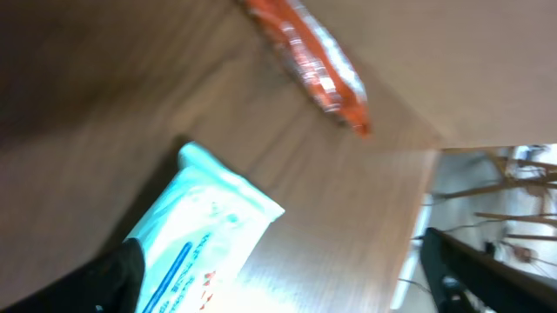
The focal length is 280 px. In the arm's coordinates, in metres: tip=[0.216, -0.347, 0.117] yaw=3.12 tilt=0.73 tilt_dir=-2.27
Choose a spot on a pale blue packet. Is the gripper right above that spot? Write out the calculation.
Pale blue packet: pixel (202, 234)
Spot straight below the gripper: (195, 222)
Error right in the image ~ 0.005 m
Error up in the image ~ -0.008 m
Image right, in the arm's axes = (cos(yaw), sin(yaw)) = (cos(3.12), sin(3.12)) = (-1.000, 0.022)
Image up, in the arm's axes = (-sin(yaw), cos(yaw)) = (-0.022, -1.000)
Move = error right * image right + error up * image up = 0.005 * (-1.000, 0.022) + (-0.008) * (-0.022, -1.000) = (-0.005, 0.008) m
New position = tip + move = (0.216, -0.347) + (-0.005, 0.008) = (0.211, -0.339) m
Length of the move = sqrt((-0.005)**2 + 0.008**2) = 0.009 m
Lined up (within 0.02 m)? 0.009 < 0.02, so yes
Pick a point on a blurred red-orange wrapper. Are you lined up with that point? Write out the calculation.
Blurred red-orange wrapper: pixel (306, 53)
Spot straight below the gripper: (195, 222)
Error right in the image ~ 0.090 m
Error up in the image ~ 0.143 m
Image right, in the arm's axes = (cos(yaw), sin(yaw)) = (cos(3.12), sin(3.12)) = (-1.000, 0.022)
Image up, in the arm's axes = (-sin(yaw), cos(yaw)) = (-0.022, -1.000)
Move = error right * image right + error up * image up = 0.090 * (-1.000, 0.022) + 0.143 * (-0.022, -1.000) = (-0.093, -0.141) m
New position = tip + move = (0.216, -0.347) + (-0.093, -0.141) = (0.123, -0.488) m
Length of the move = sqrt((-0.093)**2 + (-0.141)**2) = 0.169 m
Lined up (within 0.02 m)? 0.169 >= 0.02, so no
